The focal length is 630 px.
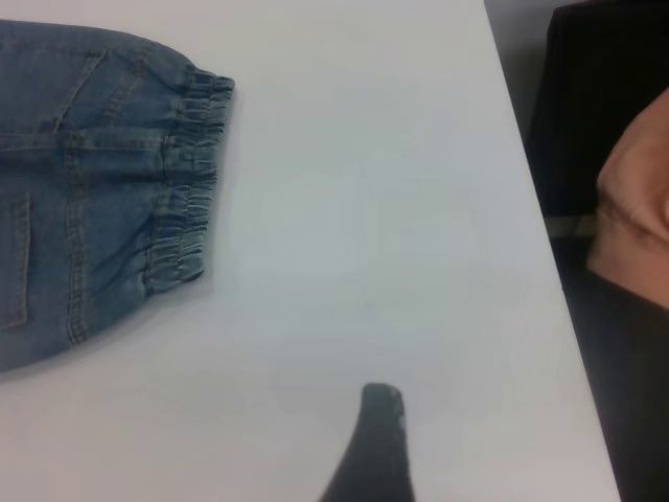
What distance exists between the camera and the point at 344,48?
0.58 m

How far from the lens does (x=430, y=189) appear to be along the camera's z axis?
488 mm

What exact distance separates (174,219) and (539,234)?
26.9 centimetres

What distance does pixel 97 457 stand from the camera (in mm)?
388

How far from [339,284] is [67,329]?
186mm

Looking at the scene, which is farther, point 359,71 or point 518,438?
point 359,71

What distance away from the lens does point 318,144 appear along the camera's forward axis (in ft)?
1.69

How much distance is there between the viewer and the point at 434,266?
1.484 feet

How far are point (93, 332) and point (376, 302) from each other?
0.19m

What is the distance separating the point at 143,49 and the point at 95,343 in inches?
10.26

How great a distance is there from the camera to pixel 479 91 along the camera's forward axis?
542mm

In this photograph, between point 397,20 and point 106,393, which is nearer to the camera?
point 106,393

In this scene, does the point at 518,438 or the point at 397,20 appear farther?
the point at 397,20

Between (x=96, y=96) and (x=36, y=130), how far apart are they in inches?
2.13

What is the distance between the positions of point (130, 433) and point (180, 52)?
1.133 ft

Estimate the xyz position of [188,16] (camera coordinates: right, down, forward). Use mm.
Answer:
(-133, -227, 607)

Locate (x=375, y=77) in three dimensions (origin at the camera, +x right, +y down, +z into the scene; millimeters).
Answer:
(41, -155, 554)

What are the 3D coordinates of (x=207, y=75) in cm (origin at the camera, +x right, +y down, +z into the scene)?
(-10.4, -15.5, 54.8)

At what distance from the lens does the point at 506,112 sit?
529mm

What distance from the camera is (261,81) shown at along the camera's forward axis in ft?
1.82

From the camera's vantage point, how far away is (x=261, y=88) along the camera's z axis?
0.55 meters
